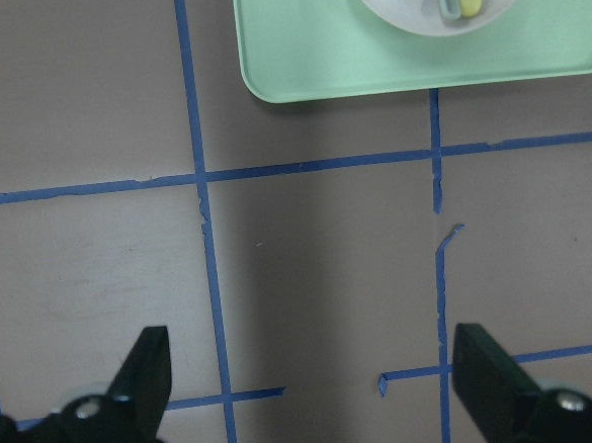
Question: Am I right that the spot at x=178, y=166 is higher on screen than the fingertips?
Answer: Yes.

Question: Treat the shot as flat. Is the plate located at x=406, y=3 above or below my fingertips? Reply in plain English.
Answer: In the shot, the plate located at x=406, y=3 is above the fingertips.

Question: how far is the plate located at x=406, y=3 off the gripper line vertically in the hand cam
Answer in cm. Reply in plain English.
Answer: You need 18.1 centimetres up.

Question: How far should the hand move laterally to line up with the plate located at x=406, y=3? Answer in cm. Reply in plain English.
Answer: 10.4 centimetres to the right, roughly.

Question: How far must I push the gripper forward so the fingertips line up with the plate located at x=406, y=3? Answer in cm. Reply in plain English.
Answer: 33.4 centimetres forward.

